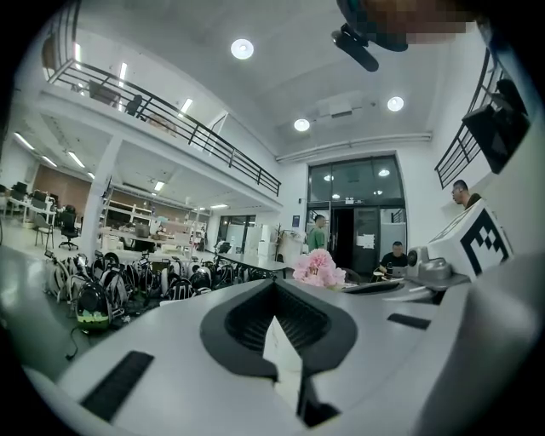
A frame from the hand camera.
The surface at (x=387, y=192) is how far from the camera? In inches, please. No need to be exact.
133
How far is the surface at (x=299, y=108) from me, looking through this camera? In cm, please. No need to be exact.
340
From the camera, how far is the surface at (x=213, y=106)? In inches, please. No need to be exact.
143
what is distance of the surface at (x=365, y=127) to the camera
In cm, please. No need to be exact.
331
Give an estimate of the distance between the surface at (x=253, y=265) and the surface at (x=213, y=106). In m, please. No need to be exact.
5.49
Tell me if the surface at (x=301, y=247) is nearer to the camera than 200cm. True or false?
false
